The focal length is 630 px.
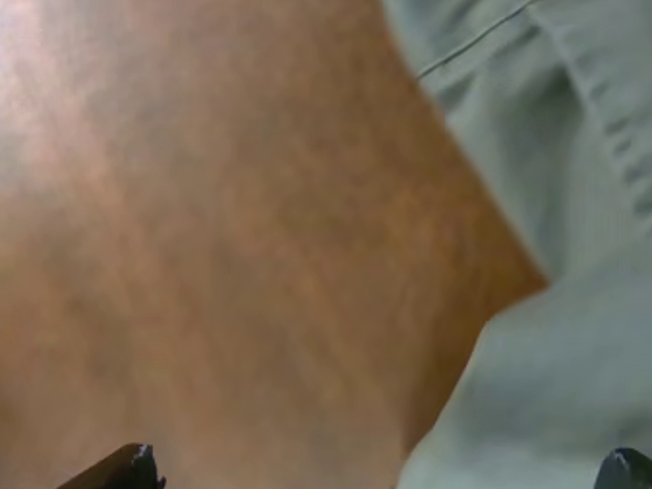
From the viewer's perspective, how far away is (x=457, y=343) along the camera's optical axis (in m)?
0.161

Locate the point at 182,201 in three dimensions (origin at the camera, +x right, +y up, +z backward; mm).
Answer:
(-37, 11, -169)

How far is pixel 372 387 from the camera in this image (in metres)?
0.163

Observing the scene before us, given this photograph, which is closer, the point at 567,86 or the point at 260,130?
the point at 567,86

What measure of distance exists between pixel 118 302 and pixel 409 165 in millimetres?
84

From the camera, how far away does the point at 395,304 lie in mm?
163

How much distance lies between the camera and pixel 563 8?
14.0cm

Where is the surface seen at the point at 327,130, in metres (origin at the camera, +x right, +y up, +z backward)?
(0.001, 0.030, -0.166)

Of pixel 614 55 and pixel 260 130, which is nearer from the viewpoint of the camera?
pixel 614 55

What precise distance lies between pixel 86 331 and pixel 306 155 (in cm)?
7.4

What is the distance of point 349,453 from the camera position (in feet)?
0.534

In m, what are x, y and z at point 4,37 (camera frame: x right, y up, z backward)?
(-0.085, 0.055, -0.175)

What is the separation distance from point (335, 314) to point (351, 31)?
2.94 inches

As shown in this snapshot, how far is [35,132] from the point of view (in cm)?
17.3

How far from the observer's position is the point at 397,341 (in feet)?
0.534

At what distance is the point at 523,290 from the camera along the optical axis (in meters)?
0.160

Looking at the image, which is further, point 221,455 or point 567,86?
point 221,455

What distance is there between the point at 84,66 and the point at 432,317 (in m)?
0.114

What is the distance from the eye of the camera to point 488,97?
149 mm

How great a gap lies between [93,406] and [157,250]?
0.145ft
